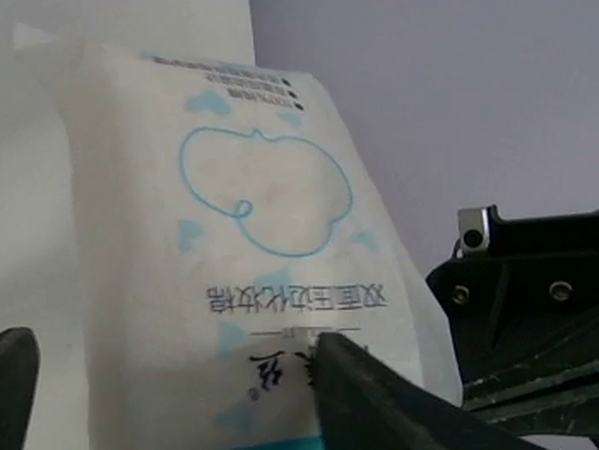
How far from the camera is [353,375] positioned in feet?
0.38

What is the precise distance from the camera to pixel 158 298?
0.437 ft

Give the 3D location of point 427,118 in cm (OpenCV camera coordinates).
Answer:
(13.1, -11.0, 73.6)

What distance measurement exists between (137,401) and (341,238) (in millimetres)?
64

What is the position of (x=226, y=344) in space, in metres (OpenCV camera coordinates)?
(-0.015, 0.025, 0.137)

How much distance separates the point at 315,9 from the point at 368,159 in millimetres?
171

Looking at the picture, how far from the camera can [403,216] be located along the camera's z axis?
2.555ft

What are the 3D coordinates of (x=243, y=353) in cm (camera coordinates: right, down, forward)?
(-1.2, 2.7, 13.8)

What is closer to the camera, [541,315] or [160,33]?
[541,315]

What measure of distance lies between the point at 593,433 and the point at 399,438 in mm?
121

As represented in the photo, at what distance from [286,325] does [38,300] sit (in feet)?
0.95

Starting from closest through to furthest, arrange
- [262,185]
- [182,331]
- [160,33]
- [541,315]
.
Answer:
[182,331] < [262,185] < [541,315] < [160,33]

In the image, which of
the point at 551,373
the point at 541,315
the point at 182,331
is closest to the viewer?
the point at 182,331

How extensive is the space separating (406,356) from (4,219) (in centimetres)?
27.6

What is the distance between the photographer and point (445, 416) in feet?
0.31

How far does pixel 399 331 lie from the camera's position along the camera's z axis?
6.43 inches

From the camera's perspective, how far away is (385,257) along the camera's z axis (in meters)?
0.17

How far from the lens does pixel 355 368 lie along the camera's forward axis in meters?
0.12

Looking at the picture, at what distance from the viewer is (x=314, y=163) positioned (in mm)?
171

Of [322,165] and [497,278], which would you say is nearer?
[322,165]

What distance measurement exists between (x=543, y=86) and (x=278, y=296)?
0.62 meters

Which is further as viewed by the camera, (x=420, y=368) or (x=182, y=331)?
(x=420, y=368)

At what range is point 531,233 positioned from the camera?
23.8 centimetres
